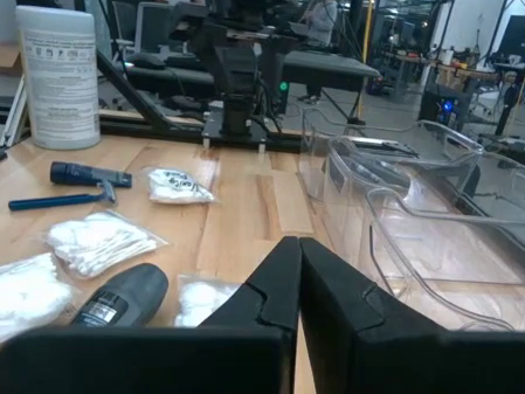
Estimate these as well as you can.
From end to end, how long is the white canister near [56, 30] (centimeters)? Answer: 21.1 cm.
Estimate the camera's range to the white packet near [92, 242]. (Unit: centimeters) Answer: 36.2 cm.
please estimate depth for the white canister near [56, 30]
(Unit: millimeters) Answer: 548 mm.
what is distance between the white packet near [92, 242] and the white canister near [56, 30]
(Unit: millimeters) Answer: 365 mm.
